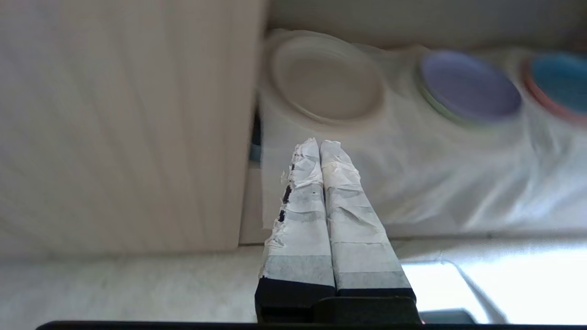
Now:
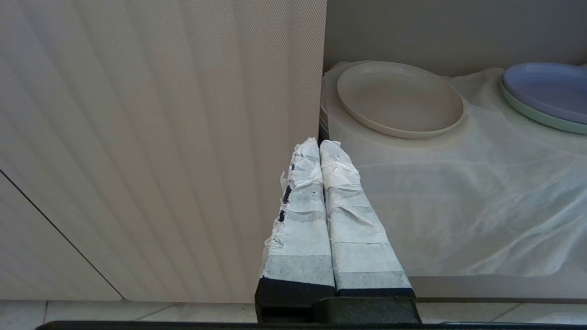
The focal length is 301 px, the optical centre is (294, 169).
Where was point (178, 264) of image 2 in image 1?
[113, 227]
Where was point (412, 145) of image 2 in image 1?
[335, 131]
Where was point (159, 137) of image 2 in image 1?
[87, 129]
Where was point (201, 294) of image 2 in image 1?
[137, 249]
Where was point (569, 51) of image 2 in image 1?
[478, 36]
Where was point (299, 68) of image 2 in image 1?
[233, 82]
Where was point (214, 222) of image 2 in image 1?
[150, 196]
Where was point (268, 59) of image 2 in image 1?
[202, 73]
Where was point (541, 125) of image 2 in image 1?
[440, 116]
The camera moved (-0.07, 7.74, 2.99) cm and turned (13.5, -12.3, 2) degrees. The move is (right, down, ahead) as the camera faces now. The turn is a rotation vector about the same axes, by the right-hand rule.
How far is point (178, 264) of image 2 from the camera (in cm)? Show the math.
Match in image 1: (113, 227)
Lens distortion: small
Without the rotation = (113, 227) rotated by (-13.5, 12.3, -2) degrees = (186, 301)
Disparity in y = 301 - 264 = 37 px
Pixels from centre = 301 - 169 = 132 px
Depth = (focal length × move down - pixels from centre × move ahead) / disparity = (301 × 7.74 - 132 × 2.99) / 37 = (2329.74 - 394.68) / 37 = 1935.06 / 37 = 52.3 cm
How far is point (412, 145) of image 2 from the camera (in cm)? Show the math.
Match in image 1: (335, 131)
Lens distortion: small
Without the rotation = (335, 131) rotated by (-13.5, 12.3, -2) degrees = (404, 200)
Disparity in y = 200 - 145 = 55 px
Pixels from centre = 200 - 169 = 31 px
Depth = (focal length × move down - pixels from centre × move ahead) / disparity = (301 × 7.74 - 31 × 2.99) / 55 = (2329.74 - 92.69) / 55 = 2237.05 / 55 = 40.7 cm
